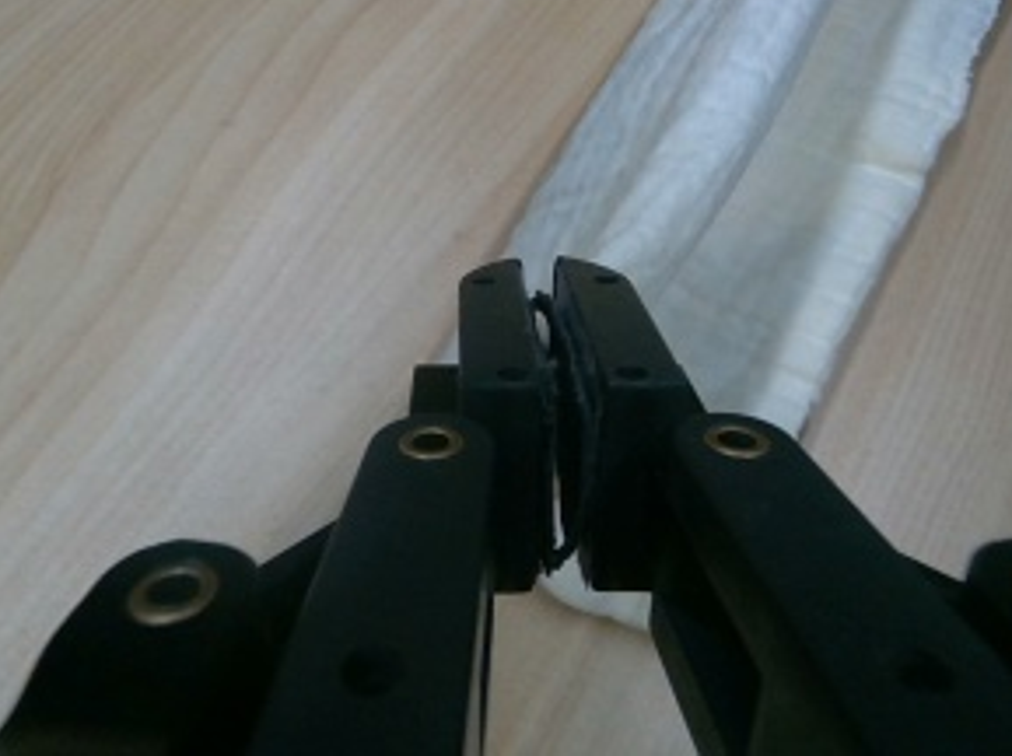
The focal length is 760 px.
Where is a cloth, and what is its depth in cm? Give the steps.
Position in the image: (772, 141)
Edge pixels: (636, 40), (921, 183)
Span in the image = sqrt((921 - 636)^2 + (183 - 40)^2) = 319 px
Physical span: about 8.8 cm
Distance from the camera = focal length * physical span / span in the image = 760 * 8.8 / 319 = 21.0 cm
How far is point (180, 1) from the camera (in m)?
0.230
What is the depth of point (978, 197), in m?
0.201
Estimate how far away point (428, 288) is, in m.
0.186
